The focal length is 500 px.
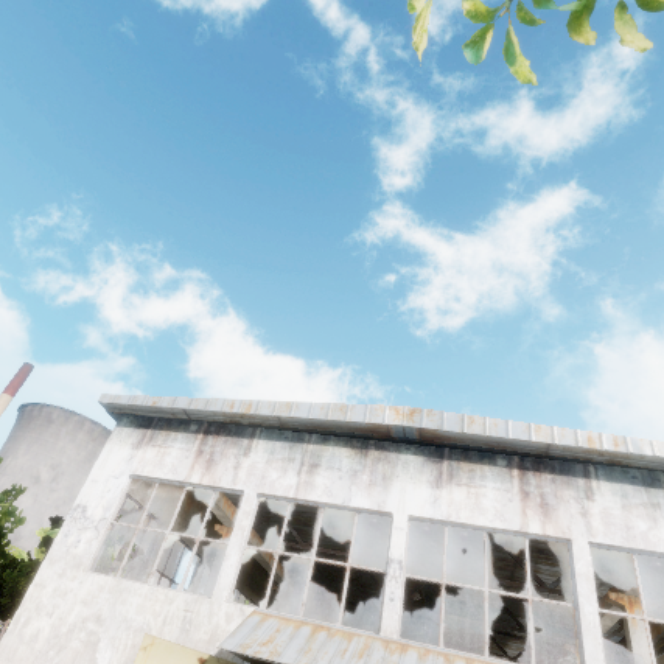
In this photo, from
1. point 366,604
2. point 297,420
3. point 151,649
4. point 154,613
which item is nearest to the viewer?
point 151,649

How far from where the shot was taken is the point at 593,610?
11.1 metres

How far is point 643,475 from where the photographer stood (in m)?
12.6

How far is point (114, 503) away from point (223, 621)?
474 centimetres

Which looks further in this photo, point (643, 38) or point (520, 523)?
point (520, 523)

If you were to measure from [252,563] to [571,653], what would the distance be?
15036mm

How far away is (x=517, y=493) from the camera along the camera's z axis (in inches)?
505

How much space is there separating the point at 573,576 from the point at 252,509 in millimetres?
7834

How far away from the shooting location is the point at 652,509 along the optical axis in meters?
12.1

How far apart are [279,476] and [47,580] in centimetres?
650

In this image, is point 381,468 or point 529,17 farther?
point 381,468

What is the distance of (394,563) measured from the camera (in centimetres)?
1233

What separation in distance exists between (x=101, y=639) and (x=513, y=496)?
10.5 m

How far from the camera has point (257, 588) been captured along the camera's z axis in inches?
1107

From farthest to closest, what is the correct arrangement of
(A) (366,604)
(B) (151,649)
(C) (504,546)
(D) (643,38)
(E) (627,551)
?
(A) (366,604)
(C) (504,546)
(E) (627,551)
(B) (151,649)
(D) (643,38)

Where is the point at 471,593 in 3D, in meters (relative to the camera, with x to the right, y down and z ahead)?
(6.74, 12.47, 25.31)

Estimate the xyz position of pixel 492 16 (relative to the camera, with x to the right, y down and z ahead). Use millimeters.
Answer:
(686, -1357, 2033)

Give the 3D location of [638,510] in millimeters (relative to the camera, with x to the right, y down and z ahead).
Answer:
(7144, 4107, 12123)

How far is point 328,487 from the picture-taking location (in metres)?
13.8

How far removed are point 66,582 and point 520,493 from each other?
1184cm

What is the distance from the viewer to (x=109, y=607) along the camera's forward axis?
12.8 metres

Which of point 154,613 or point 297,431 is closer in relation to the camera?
point 154,613

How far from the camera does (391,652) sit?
1083 cm
